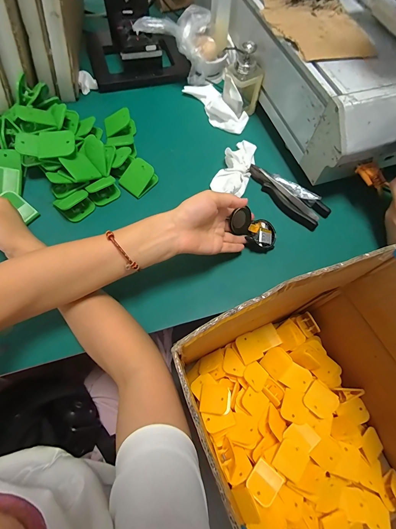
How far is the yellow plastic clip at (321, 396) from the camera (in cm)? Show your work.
Edge pixels: (308, 389), (334, 412)
Actual span ≈ 6.6 cm
Apparent span = sqrt((334 - 308)^2 + (412 - 389)^2) = 35 px
Focal length ≈ 270 px
Distance from the camera = focal length * actual span / apparent span = 270 * 6.6 / 35 = 50.9 cm
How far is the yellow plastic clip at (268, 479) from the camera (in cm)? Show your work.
Edge pixels: (274, 468), (255, 500)
Actual span ≈ 6.1 cm
Apparent span = sqrt((274 - 255)^2 + (500 - 468)^2) = 37 px
Distance from the camera = focal length * actual span / apparent span = 270 * 6.1 / 37 = 44.5 cm
